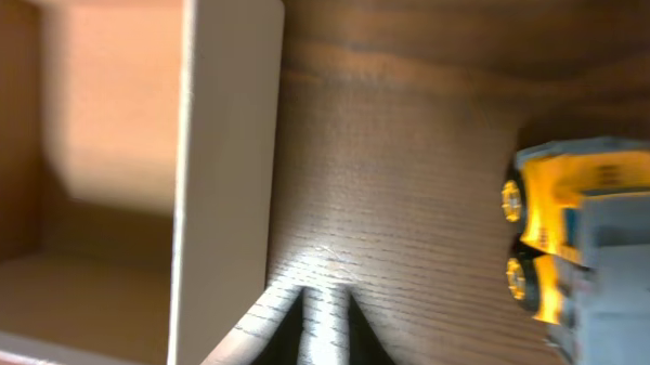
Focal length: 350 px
Input: Which would the camera see as farther away: the surface at (37, 275) or the surface at (153, 350)?
Output: the surface at (37, 275)
Input: Which would the camera see as farther away: the surface at (491, 130) or the surface at (172, 89)?
Output: the surface at (172, 89)
Input: How far from the camera would you say the surface at (624, 30) is? Answer in centimeters.
Output: roughly 18.4 centimetres
Input: What is the depth value of the surface at (398, 313)? Answer in centimeters.
Output: roughly 22.1 centimetres
Input: how far is the surface at (153, 350) from the surface at (398, 313) in real life
Answer in centimeters.
Output: roughly 14.0 centimetres
Input: What is the distance between the camera and the surface at (444, 80)? Answer in centimeters.
Output: roughly 20.2 centimetres
